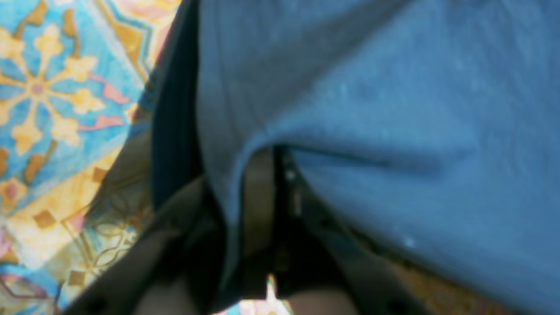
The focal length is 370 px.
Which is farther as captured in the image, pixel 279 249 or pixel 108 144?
pixel 108 144

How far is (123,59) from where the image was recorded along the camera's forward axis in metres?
0.199

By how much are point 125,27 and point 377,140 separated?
154 mm

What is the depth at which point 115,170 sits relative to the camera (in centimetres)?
18.9

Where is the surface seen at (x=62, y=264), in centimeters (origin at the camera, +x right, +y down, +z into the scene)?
(-10.8, 5.3, 17.1)

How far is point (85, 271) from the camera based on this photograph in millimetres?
175

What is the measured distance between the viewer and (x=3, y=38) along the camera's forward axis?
0.567 ft

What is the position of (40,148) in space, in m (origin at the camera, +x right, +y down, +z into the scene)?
(-0.118, -0.005, 0.174)

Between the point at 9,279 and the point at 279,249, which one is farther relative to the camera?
the point at 9,279

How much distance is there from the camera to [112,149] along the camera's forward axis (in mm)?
190

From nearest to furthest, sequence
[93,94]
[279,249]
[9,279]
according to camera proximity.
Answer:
[279,249] → [9,279] → [93,94]

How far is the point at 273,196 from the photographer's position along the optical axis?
0.101 m

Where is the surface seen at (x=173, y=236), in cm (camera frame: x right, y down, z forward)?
(-2.4, 1.7, 7.9)

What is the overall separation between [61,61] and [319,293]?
178 mm

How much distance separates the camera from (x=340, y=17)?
0.226 meters

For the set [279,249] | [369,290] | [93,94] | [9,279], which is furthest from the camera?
[93,94]

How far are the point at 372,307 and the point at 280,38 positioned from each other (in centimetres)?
16.9

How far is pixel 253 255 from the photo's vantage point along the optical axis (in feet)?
0.330

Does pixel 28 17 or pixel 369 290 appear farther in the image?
pixel 28 17

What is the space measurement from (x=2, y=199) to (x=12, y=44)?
2.97 inches

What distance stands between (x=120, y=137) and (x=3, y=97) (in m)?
0.055

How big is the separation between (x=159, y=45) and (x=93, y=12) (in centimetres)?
3.6

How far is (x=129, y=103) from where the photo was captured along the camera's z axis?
0.647 ft
